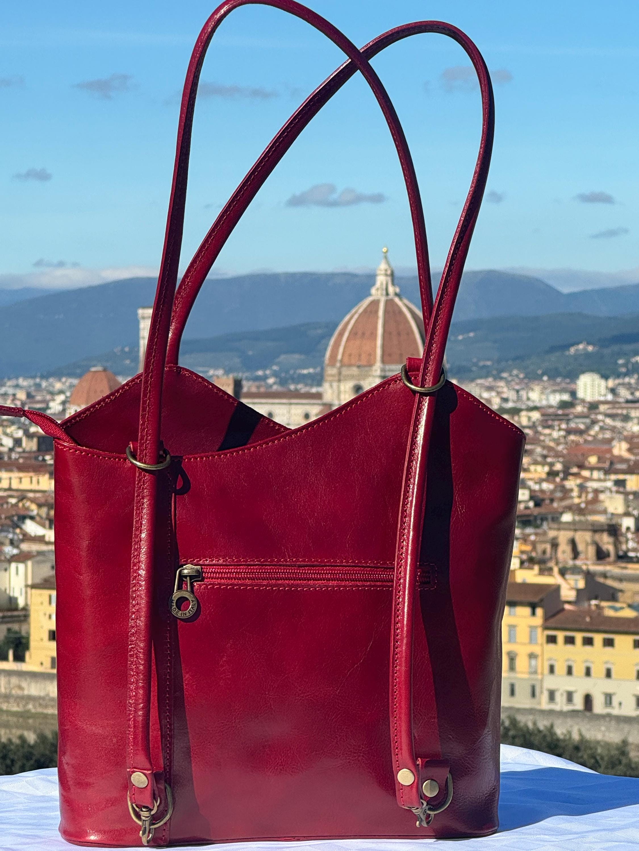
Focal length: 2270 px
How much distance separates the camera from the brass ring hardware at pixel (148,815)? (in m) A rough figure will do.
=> 1.4 m
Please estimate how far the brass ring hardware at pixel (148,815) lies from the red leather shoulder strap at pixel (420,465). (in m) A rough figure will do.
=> 0.3 m
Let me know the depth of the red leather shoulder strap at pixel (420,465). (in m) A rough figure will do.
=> 1.4 m
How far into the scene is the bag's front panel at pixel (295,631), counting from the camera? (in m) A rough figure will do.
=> 1.4 m
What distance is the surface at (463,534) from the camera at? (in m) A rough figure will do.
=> 1.4 m
